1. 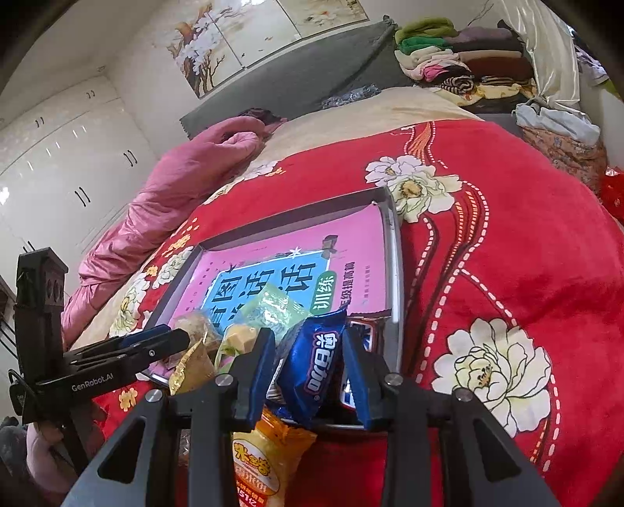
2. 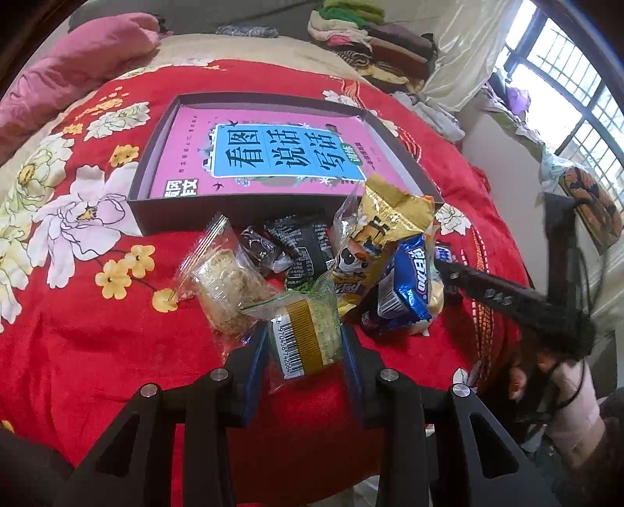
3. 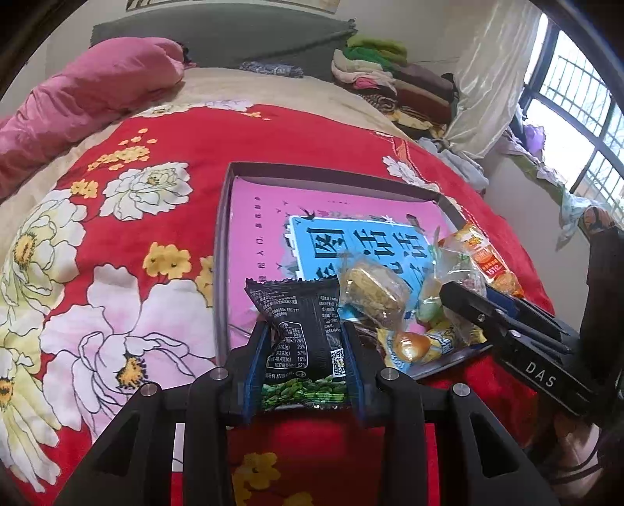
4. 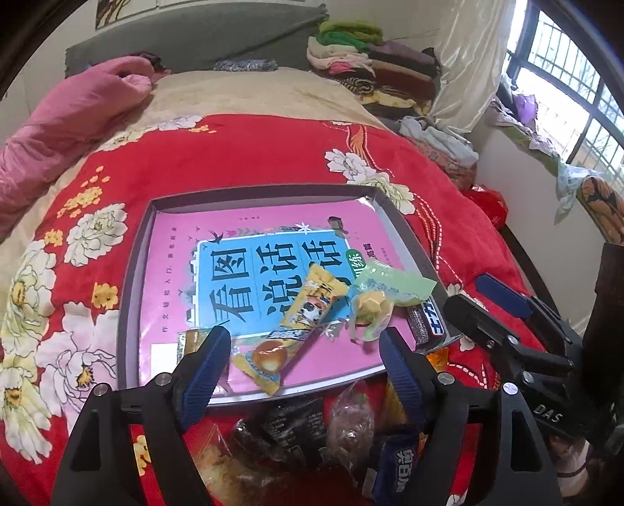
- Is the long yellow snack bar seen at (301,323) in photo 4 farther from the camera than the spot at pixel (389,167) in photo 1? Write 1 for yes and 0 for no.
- 0
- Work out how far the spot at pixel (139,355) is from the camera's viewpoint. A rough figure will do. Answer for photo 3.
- 118 mm
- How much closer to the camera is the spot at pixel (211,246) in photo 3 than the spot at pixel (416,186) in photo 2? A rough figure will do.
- 85 mm
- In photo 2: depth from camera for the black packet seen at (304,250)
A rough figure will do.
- 169 mm
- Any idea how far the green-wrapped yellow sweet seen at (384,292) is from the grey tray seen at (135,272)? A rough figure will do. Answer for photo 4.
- 238 mm
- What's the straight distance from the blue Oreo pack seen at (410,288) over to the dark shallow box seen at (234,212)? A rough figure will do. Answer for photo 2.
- 133 mm
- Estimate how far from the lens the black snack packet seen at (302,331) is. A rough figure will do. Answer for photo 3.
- 103 mm
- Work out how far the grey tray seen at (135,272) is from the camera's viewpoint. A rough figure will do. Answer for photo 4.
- 192 mm
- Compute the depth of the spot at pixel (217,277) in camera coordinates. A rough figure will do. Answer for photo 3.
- 143 mm
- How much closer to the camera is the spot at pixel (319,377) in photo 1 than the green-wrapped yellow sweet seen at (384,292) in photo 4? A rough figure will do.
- 90 mm
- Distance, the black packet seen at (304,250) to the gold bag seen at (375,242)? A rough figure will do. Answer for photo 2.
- 64 mm
